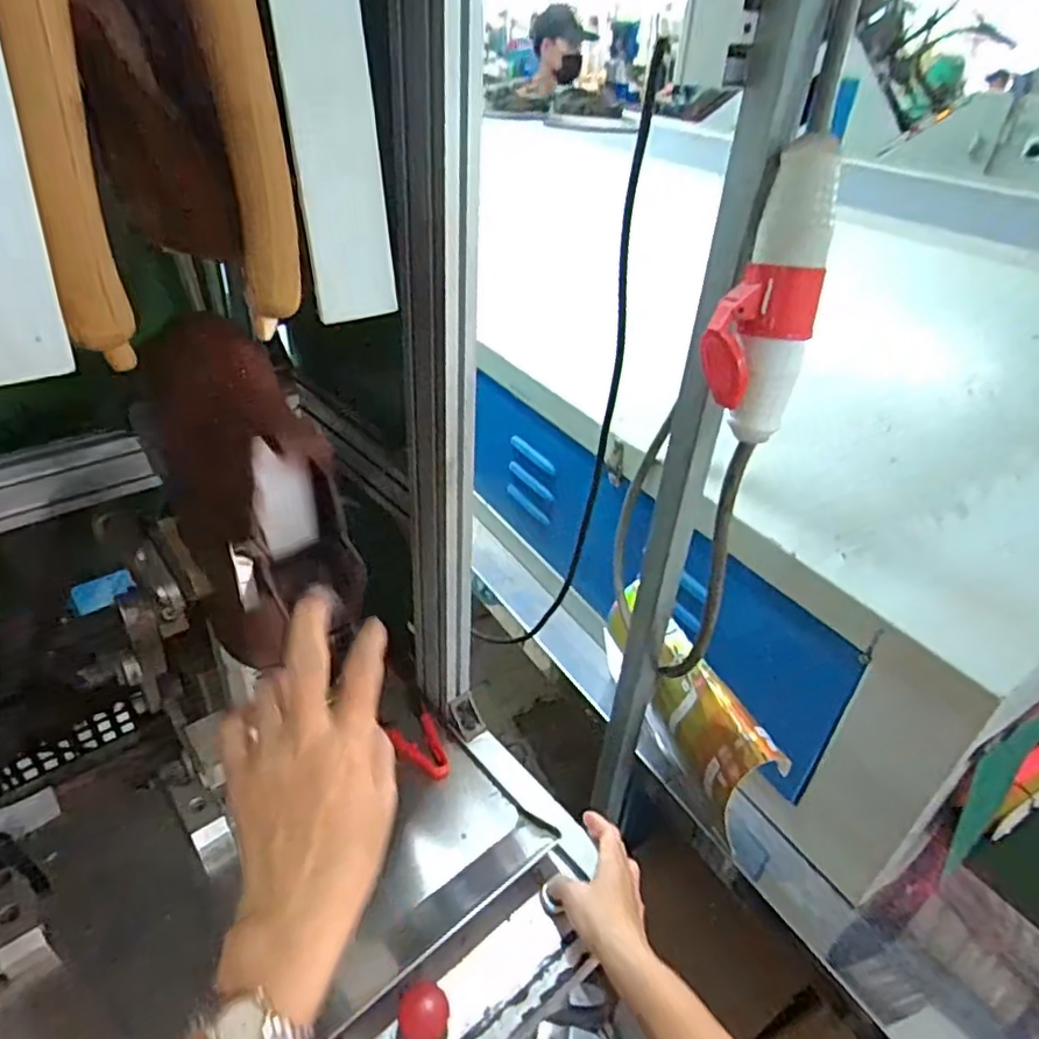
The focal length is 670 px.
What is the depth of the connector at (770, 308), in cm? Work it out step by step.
Opposite edges: (829, 134), (729, 423)
True span ≈ 21.2 cm
Span in the image = √((829 - 729)² + (423 - 134)²) = 306 px
Depth = focal length × true span / span in the image = 670 × 21.2 / 306 = 46.4 cm
